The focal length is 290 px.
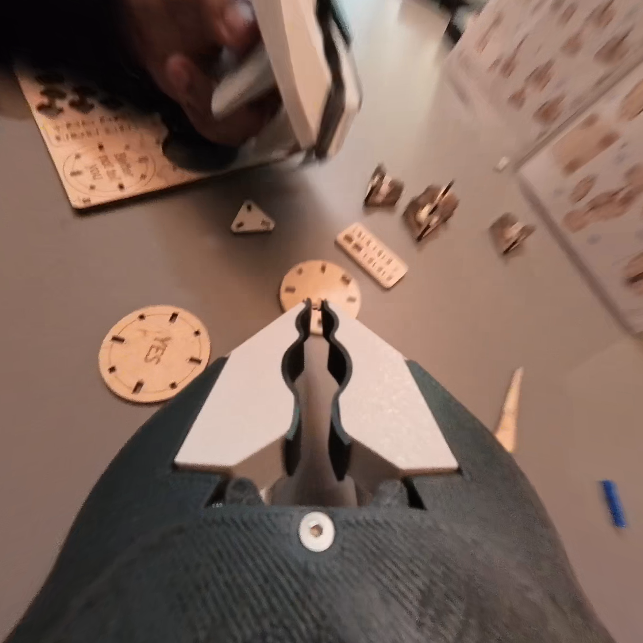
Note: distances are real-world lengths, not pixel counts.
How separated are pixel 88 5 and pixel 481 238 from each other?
304mm

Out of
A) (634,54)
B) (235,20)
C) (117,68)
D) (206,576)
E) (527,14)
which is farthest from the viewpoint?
(527,14)

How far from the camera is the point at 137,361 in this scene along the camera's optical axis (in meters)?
0.15

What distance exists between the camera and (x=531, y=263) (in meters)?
0.25

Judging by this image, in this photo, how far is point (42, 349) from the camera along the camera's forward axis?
0.14 metres

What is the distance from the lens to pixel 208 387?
0.08m

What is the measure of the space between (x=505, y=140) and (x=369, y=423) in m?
0.36

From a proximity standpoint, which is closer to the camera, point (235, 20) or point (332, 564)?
point (332, 564)

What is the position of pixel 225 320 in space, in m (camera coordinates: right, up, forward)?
(-0.056, 0.000, 0.172)

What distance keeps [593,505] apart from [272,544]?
220 mm

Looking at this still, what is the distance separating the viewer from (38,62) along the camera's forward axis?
220mm

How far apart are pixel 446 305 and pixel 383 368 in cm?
14.4

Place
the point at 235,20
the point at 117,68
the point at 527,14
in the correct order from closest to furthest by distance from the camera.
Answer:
the point at 235,20 → the point at 117,68 → the point at 527,14

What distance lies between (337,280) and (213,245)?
0.08 m

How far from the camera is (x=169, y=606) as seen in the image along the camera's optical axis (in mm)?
41

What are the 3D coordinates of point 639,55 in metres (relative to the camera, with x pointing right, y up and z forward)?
(0.242, 0.202, 0.231)

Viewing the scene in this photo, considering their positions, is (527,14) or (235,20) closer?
(235,20)

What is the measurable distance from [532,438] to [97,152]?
338mm

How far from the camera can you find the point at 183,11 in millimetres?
157

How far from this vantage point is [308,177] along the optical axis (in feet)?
0.78

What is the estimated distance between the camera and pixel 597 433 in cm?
19.3

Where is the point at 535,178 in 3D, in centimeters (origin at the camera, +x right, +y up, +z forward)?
(20.4, 13.5, 28.7)

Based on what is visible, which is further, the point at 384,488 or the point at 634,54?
the point at 634,54
